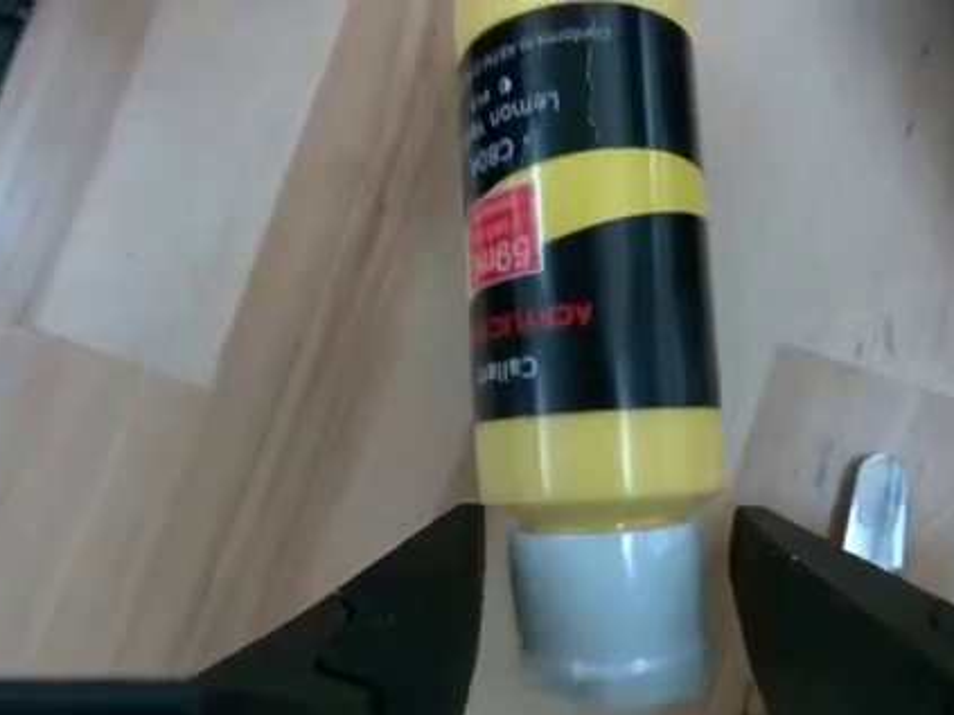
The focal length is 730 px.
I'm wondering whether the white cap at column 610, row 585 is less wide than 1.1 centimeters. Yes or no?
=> no
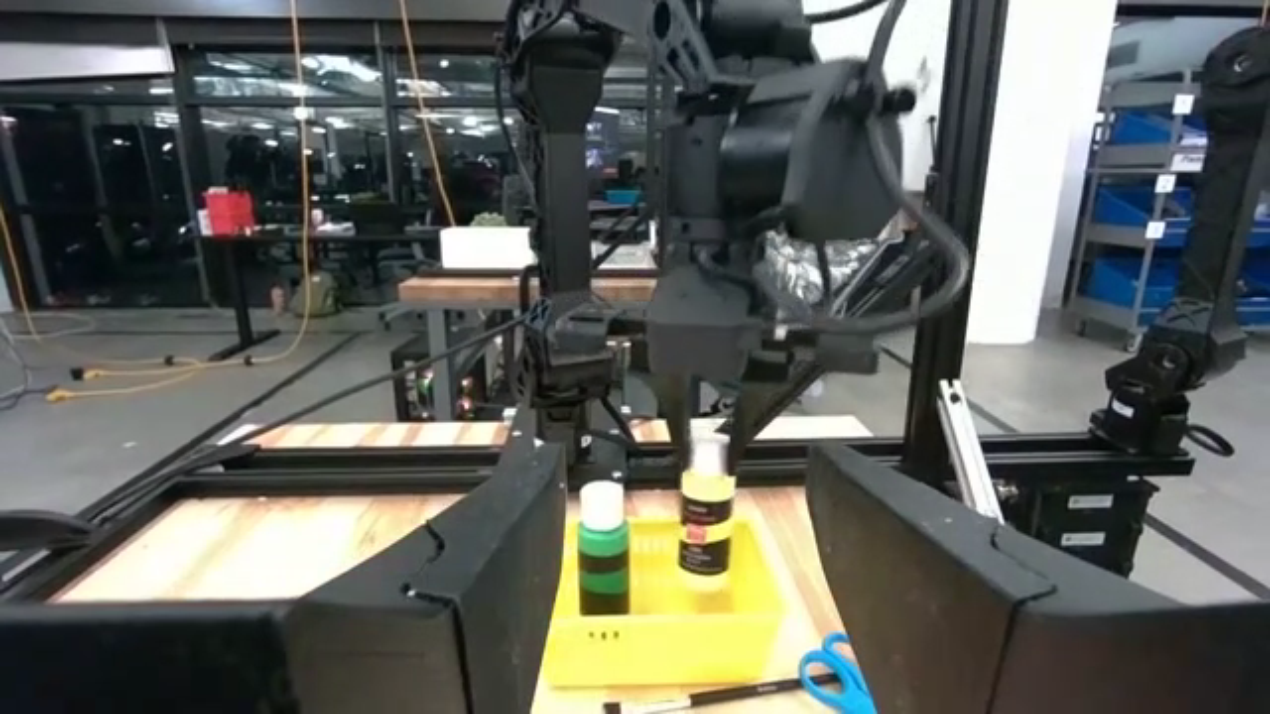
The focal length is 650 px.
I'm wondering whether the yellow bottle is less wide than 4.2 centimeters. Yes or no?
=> yes
